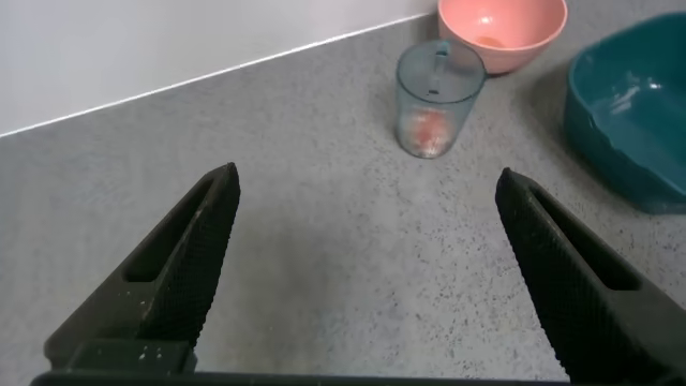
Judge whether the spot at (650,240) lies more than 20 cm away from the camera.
Yes.
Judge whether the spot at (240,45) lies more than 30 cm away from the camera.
Yes.
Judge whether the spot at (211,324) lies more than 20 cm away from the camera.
Yes.
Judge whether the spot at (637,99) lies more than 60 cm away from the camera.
No.
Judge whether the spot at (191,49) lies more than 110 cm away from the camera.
No.
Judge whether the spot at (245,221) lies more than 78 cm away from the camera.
No.
